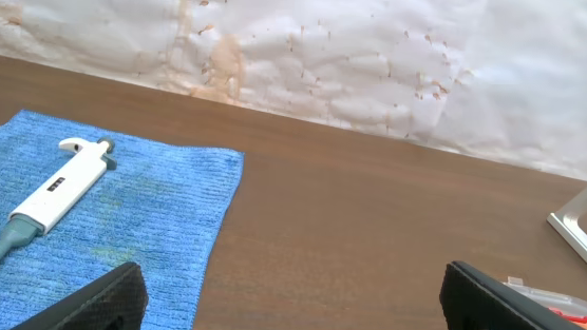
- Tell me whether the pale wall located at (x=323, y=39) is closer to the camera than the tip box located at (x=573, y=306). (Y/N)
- N
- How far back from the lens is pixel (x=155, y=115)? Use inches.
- Approx. 20.3 inches
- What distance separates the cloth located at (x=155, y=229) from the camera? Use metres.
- Approx. 0.323 metres
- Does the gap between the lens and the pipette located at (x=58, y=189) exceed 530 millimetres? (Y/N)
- N
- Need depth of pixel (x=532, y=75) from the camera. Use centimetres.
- Approx. 58.6 centimetres
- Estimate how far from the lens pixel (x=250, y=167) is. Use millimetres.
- Approx. 453 millimetres
